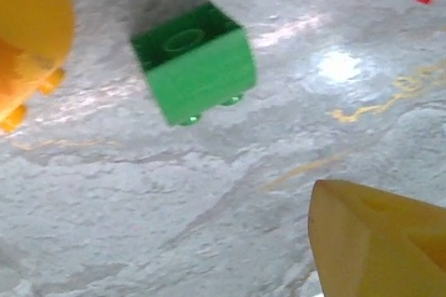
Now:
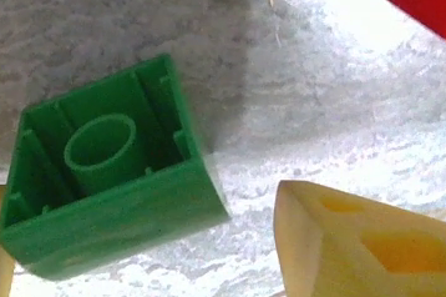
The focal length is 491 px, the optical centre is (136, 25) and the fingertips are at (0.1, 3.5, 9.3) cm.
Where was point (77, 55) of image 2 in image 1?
[161, 4]
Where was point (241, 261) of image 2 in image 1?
[259, 148]
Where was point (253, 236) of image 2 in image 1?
[266, 128]
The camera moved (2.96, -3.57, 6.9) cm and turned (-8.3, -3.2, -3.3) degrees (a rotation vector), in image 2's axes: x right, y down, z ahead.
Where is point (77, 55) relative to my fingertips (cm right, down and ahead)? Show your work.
Match in image 1: (161, 4)
Lens distortion: small
Without the rotation = (161, 4) rotated by (8.3, 3.2, 3.3) degrees = (193, -66)
Shift in y = -66 - 55 = -121 px
Pixels from centre = -66 - 25 = -91 px
Depth = (focal length * move down - pixels from centre * move ahead) / shift = (491 * (-3.57) - (-91) * 6.9) / (-121) = (-1752.87 - (-627.9)) / (-121) = -1124.97 / (-121) = 9.3 cm
Right of the camera = (x - centre x) * depth / focal length = (77 - 136) * 9.3 / 491 = -1.1 cm
Down from the camera = (y - centre y) * depth / focal length = (55 - 25) * 9.3 / 491 = 0.6 cm
Offset = (right, down, depth) - fingertips = (-1.1, 0.6, 9.3) - (0.1, 3.5, 9.3) = (-1.2, -2.9, 0.0) cm
Between the fingers? no
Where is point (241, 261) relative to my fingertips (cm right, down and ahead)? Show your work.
Match in image 1: (259, 148)
Lens distortion: small
Without the rotation = (259, 148) rotated by (8.3, 3.2, 3.3) degrees = (280, 83)
Shift in y = 83 - 261 = -178 px
Pixels from centre = 83 - 25 = 58 px
Depth = (focal length * move down - pixels from centre * move ahead) / shift = (491 * (-3.57) - 58 * 6.9) / (-178) = (-1752.87 - 400.2) / (-178) = -2153.07 / (-178) = 12.1 cm
Right of the camera = (x - centre x) * depth / focal length = (241 - 136) * 12.1 / 491 = 2.6 cm
Down from the camera = (y - centre y) * depth / focal length = (261 - 25) * 12.1 / 491 = 5.8 cm
Offset = (right, down, depth) - fingertips = (2.6, 5.8, 12.1) - (0.1, 3.5, 9.3) = (2.5, 2.3, 2.8) cm
Between the fingers? no
